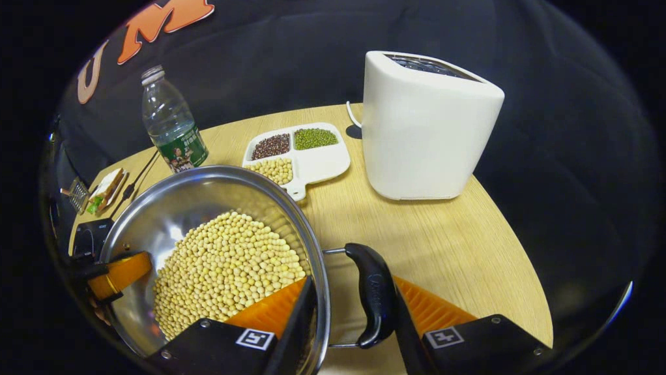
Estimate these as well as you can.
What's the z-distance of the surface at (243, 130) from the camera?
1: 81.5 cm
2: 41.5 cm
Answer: 2
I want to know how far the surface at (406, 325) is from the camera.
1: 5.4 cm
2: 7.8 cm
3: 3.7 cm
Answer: 2
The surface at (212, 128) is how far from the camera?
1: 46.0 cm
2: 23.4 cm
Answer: 1
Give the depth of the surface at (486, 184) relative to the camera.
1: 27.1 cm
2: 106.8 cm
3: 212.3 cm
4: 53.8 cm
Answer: 4
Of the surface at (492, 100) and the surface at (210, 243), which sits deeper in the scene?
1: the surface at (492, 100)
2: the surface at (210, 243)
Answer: 2
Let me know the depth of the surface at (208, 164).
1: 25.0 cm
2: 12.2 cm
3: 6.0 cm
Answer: 1
